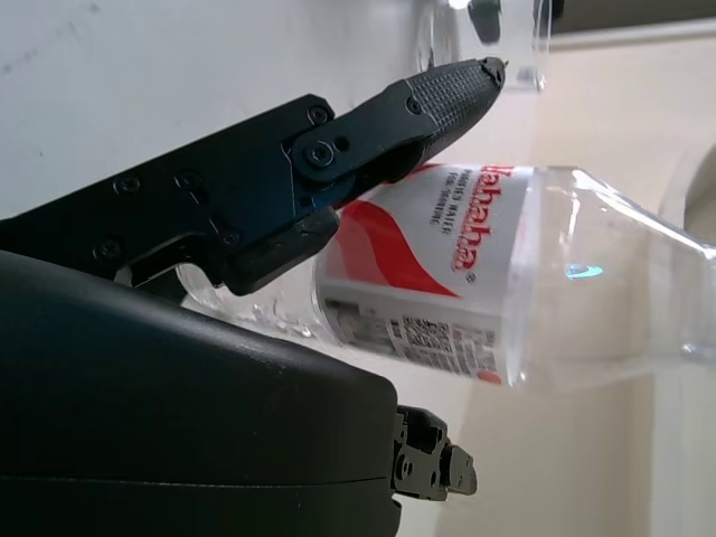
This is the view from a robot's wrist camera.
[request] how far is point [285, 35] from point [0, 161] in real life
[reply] 5 inches
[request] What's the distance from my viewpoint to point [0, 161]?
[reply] 4 inches
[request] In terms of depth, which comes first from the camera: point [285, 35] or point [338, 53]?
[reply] point [285, 35]
